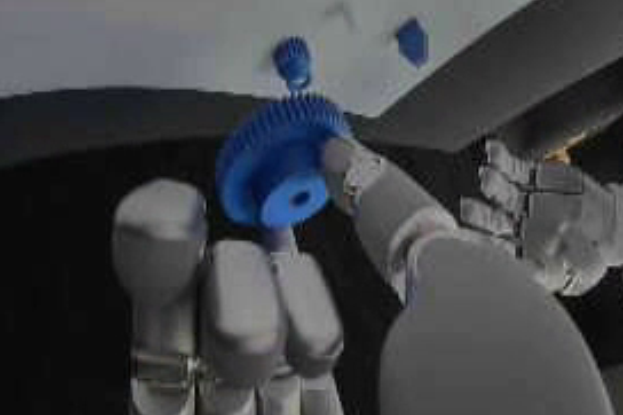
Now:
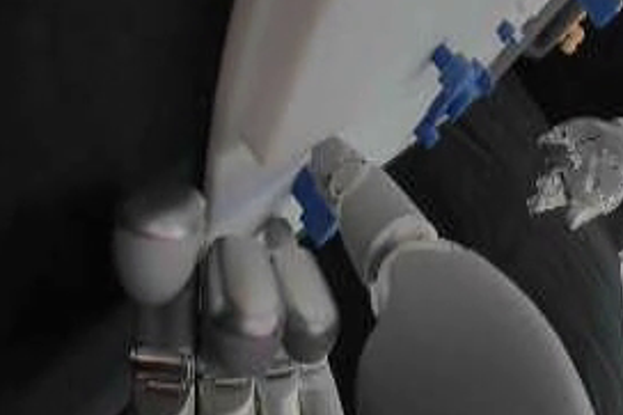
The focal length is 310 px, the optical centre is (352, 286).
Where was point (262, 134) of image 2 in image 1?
moved
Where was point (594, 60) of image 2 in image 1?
hidden
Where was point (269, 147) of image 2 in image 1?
moved
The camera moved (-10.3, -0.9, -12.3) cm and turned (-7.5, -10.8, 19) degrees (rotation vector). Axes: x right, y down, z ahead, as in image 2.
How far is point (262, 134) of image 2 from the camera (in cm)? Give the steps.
Match in image 1: it moved, so can't triangulate
Depth by eye ≈ 7.1 cm
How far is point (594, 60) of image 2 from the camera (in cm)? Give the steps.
Match in image 1: hidden, so can't triangulate
Depth by eye ≈ 183.7 cm
